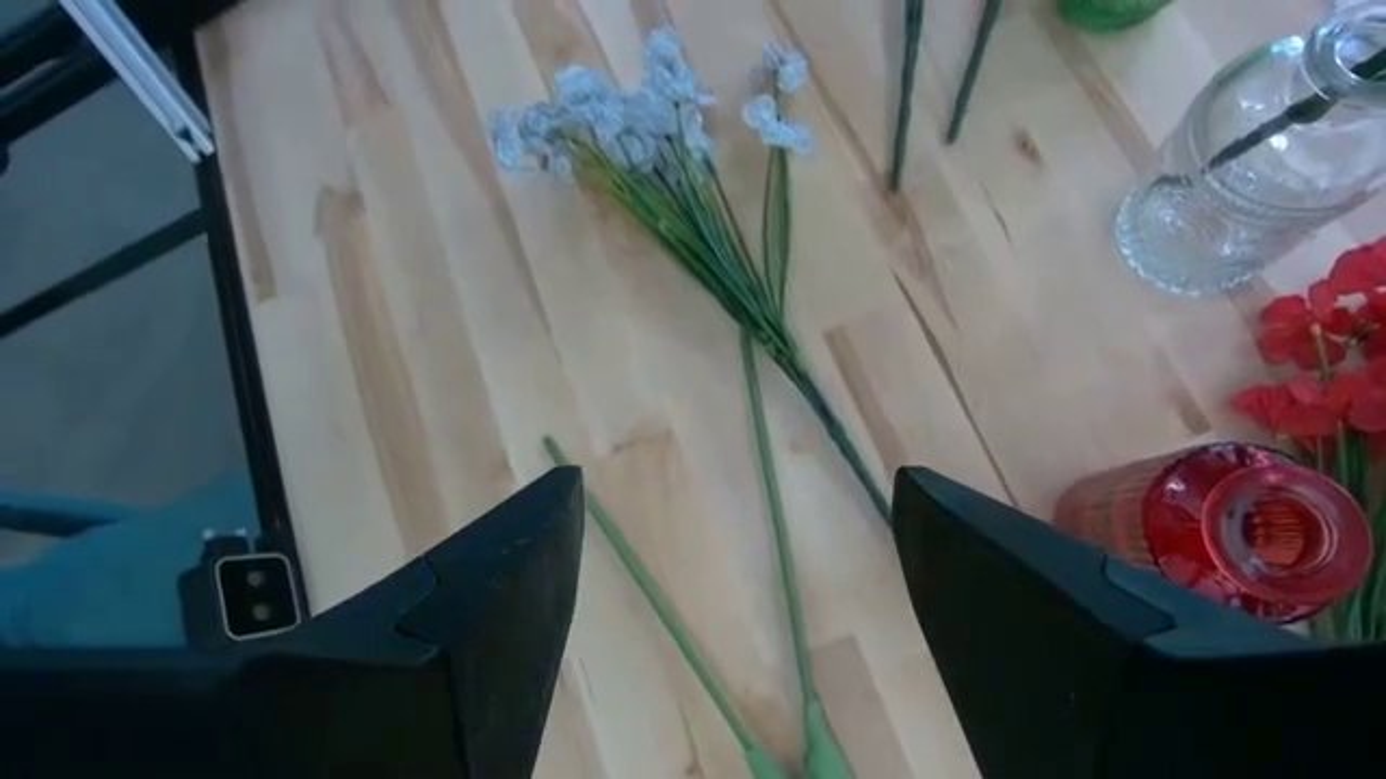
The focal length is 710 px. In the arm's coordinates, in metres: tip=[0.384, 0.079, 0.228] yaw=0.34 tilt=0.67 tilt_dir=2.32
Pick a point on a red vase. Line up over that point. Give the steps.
Red vase: at (1215, 511)
Spot straight below the gripper: (868, 543)
Error right in the picture ~ 0.098 m
Error up in the picture ~ 0.004 m
Picture right, in the arm's axes = (cos(yaw), sin(yaw)) = (cos(0.34), sin(0.34)) = (0.943, 0.333)
Picture up, in the arm's axes = (-sin(yaw), cos(yaw)) = (-0.333, 0.943)
Move = error right * picture right + error up * picture up = 0.098 * (0.943, 0.333) + 0.004 * (-0.333, 0.943) = (0.091, 0.036) m
Goal = tip + move = (0.384, 0.079) + (0.091, 0.036) = (0.475, 0.115) m
Length of the move = sqrt(0.091**2 + 0.036**2) = 0.098 m
Lined up before moving (within 0.02 m)? 0.098 >= 0.02, so no
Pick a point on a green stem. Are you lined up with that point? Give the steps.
Green stem: at (637, 574)
Spot straight below the gripper: (868, 543)
Error right in the picture ~ -0.111 m
Error up in the picture ~ -0.014 m
Picture right, in the arm's axes = (cos(yaw), sin(yaw)) = (cos(0.34), sin(0.34)) = (0.943, 0.333)
Picture up, in the arm's axes = (-sin(yaw), cos(yaw)) = (-0.333, 0.943)
Move = error right * picture right + error up * picture up = -0.111 * (0.943, 0.333) + (-0.014) * (-0.333, 0.943) = (-0.100, -0.050) m
Goal = tip + move = (0.384, 0.079) + (-0.100, -0.050) = (0.284, 0.029) m
Length of the move = sqrt((-0.100)**2 + (-0.050)**2) = 0.112 m
Lined up (within 0.02 m)? 0.112 >= 0.02, so no
